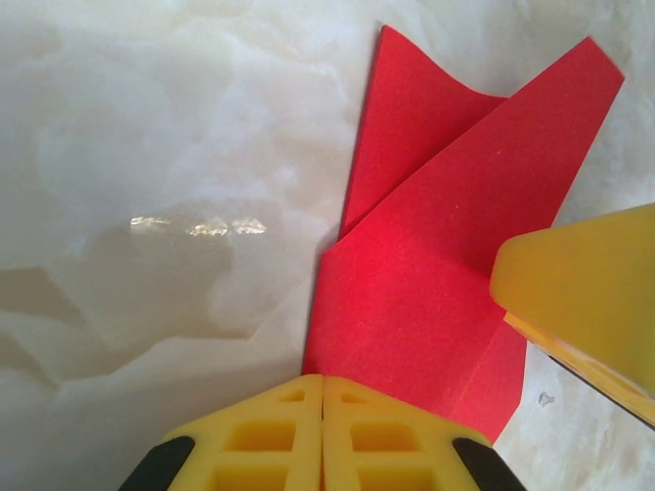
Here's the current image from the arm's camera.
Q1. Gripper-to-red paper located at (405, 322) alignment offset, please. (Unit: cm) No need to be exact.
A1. Right 2 cm and up 1 cm

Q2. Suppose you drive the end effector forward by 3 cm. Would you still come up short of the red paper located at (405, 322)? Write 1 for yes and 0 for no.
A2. 0

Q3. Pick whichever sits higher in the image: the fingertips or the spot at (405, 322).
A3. The spot at (405, 322)

